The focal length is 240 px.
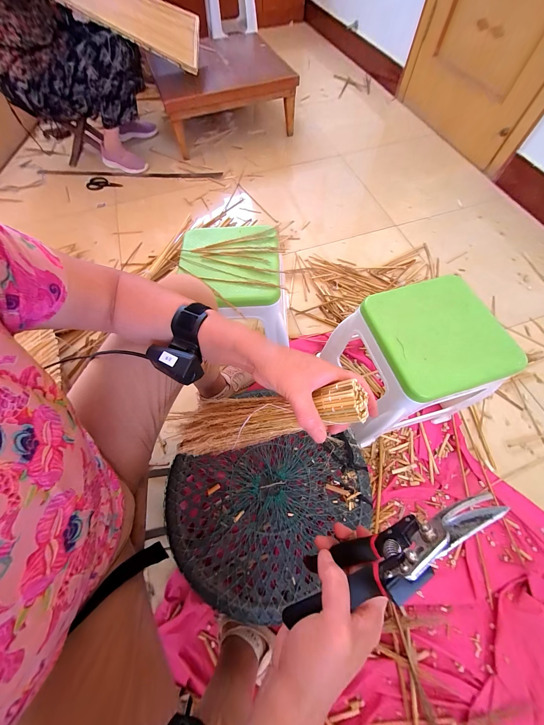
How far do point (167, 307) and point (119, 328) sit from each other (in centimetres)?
7.1

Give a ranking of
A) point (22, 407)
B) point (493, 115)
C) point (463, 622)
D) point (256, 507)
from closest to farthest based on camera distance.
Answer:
point (22, 407) → point (256, 507) → point (463, 622) → point (493, 115)

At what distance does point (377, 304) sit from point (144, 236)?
3.719ft

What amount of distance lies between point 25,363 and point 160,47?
178.4cm

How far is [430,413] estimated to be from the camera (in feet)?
2.064

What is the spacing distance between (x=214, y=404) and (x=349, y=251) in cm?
99.8

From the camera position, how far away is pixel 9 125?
4.407 feet

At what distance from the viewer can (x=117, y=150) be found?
1.442m

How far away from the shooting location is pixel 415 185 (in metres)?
1.405

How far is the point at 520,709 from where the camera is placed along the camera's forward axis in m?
0.472

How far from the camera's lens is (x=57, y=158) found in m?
1.457

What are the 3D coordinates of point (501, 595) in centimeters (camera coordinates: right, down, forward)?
(52.1, 52.8, 55.4)

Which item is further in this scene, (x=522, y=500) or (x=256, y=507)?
(x=522, y=500)

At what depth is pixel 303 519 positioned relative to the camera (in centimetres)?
44.1

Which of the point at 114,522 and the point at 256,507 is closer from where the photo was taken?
the point at 114,522

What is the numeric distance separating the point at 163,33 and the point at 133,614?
209.9cm

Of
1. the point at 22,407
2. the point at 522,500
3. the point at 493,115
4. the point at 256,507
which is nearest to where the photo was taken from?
the point at 22,407

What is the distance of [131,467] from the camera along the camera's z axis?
0.435 m

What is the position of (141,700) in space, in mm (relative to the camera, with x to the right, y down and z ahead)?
(-140, 364, 263)

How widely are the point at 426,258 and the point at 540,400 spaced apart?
631mm

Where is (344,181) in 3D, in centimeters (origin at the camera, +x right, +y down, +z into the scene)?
(37.1, -92.2, 124.6)

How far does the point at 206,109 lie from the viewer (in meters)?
1.249

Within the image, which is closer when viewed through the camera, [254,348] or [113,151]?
[254,348]
